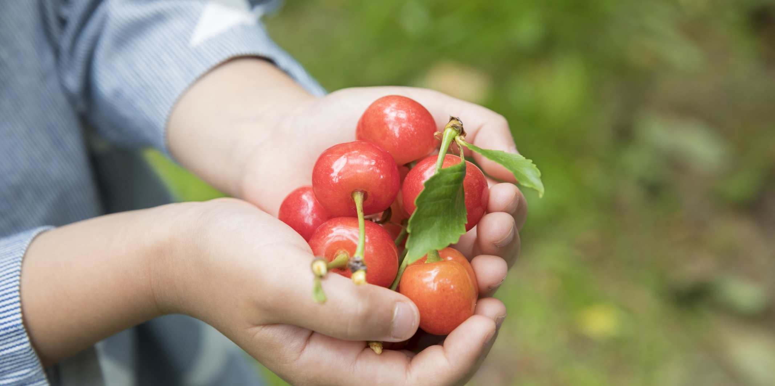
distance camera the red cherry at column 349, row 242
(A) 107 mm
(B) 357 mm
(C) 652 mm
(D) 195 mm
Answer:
D
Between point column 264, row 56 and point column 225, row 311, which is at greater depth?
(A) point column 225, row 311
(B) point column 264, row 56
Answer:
B
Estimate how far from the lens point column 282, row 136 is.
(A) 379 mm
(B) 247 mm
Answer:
B
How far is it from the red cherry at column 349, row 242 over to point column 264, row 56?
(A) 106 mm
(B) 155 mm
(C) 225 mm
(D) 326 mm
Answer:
A
